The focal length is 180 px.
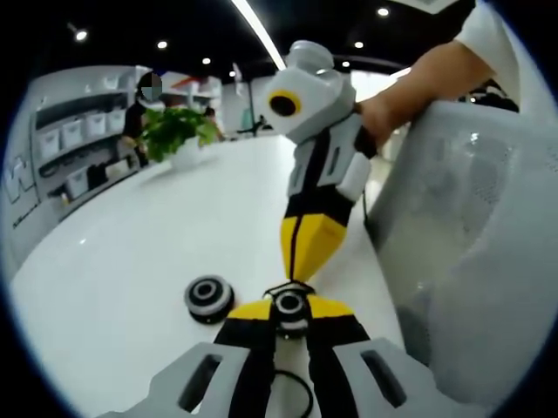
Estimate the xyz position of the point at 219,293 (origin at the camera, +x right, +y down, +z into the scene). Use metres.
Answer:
(-0.053, 0.063, 0.132)

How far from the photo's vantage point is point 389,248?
7.82 inches

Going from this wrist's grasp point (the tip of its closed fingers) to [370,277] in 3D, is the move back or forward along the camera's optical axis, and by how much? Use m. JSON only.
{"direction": "forward", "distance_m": 0.043}

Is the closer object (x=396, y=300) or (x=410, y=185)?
(x=396, y=300)

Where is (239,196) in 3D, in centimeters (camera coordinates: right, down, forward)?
(-9.2, -3.6, 36.2)

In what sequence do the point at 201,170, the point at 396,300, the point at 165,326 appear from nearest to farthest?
the point at 165,326
the point at 396,300
the point at 201,170

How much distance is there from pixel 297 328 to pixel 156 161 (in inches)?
31.60

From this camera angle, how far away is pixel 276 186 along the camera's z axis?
1.296ft

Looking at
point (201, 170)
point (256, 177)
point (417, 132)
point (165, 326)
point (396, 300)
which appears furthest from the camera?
point (201, 170)

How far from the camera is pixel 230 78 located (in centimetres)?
398.5

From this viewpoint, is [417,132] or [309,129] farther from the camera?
[417,132]

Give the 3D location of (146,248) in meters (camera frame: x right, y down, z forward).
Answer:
(-0.207, 0.052, 0.217)

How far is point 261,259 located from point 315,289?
0.070 meters

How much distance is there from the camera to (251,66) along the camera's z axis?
3835 mm

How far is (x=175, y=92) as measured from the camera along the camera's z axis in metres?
2.181

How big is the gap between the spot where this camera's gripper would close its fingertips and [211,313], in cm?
6.2

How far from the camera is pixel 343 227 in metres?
0.127

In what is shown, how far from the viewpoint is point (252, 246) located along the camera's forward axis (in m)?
0.216

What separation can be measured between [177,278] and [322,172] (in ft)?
0.595

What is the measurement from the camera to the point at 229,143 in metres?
1.524

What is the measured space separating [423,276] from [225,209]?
1.001 feet

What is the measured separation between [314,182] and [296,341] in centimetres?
12.3

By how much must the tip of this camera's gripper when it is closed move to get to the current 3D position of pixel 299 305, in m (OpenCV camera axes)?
(0.007, 0.006, 0.004)

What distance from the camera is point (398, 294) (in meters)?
0.152

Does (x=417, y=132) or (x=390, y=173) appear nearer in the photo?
(x=417, y=132)

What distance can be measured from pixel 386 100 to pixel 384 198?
133mm

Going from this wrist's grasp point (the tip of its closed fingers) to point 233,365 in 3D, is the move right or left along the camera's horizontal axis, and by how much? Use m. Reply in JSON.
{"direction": "left", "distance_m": 0.021}
